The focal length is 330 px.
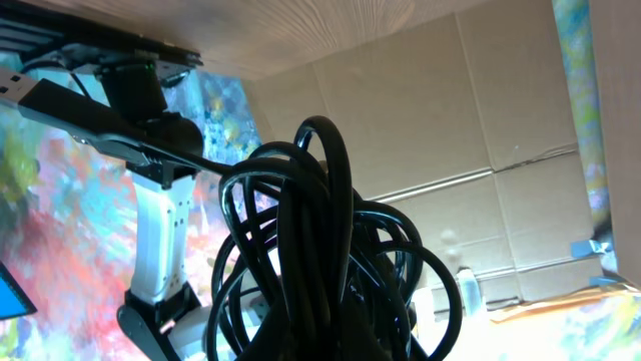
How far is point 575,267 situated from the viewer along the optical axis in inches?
36.21

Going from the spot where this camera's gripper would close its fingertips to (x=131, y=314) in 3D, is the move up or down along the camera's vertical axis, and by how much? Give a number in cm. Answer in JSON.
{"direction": "down", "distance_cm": 15.4}

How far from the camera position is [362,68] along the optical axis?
877mm

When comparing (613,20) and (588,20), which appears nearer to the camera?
(613,20)

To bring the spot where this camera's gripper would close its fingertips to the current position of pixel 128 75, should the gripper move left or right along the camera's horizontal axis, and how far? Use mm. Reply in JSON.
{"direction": "left", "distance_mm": 223}

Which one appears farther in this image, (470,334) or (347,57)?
(470,334)

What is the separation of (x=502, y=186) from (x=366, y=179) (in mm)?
373

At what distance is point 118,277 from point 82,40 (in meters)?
1.081

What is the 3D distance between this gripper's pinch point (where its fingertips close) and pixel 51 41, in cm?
36.0

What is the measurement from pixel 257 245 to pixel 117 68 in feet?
1.186

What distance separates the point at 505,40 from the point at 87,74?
0.880 metres

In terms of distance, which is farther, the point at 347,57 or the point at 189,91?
the point at 189,91

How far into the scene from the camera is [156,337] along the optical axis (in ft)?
1.470

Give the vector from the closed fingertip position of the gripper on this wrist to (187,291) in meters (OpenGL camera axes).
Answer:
(-0.204, -0.135, -0.401)

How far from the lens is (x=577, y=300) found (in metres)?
0.940

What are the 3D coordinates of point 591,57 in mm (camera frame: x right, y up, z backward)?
(637, 291, -761)

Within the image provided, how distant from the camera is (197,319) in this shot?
18.14 inches

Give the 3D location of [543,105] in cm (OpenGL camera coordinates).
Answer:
(56.9, 19.3, -82.7)

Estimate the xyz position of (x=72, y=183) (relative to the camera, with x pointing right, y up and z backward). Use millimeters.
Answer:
(-833, -7, -1079)

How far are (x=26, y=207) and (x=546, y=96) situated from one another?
165.4 centimetres

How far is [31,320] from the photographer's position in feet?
4.048

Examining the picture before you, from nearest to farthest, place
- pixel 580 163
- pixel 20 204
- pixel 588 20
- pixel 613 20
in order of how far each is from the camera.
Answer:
pixel 613 20, pixel 588 20, pixel 580 163, pixel 20 204

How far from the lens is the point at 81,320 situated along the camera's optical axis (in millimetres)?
1208

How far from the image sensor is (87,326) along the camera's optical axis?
3.975 feet

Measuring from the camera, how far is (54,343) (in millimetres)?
1250

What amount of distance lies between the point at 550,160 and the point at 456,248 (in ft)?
1.125

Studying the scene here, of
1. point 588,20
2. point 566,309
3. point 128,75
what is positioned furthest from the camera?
point 566,309
